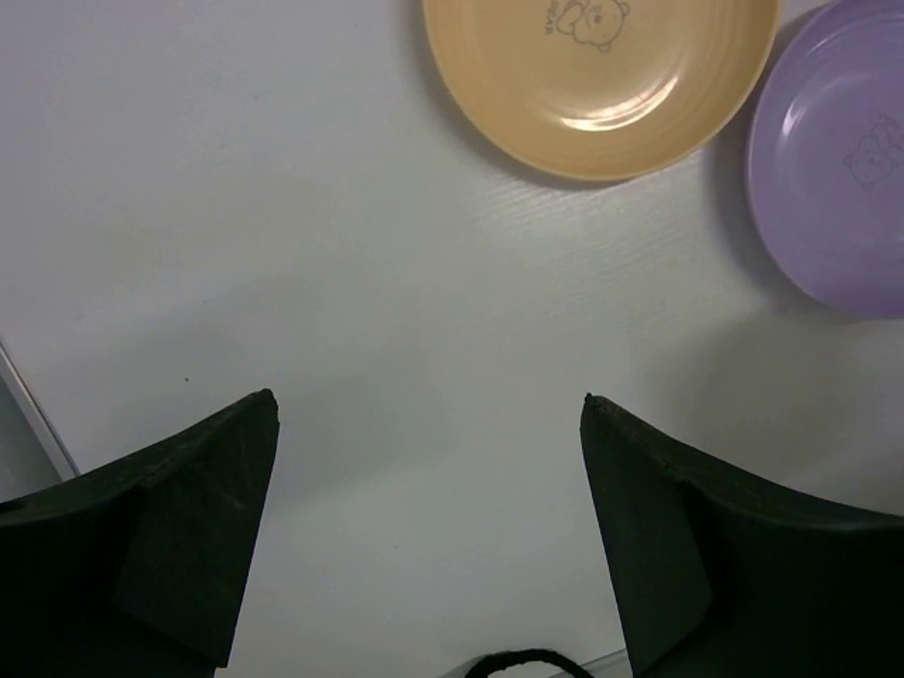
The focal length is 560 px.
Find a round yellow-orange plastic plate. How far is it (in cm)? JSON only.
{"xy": [595, 91], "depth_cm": 32.5}
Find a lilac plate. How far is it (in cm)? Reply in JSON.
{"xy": [827, 141], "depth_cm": 33.6}
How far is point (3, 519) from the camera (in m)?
0.068
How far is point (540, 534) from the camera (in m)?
0.381
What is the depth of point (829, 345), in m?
0.365
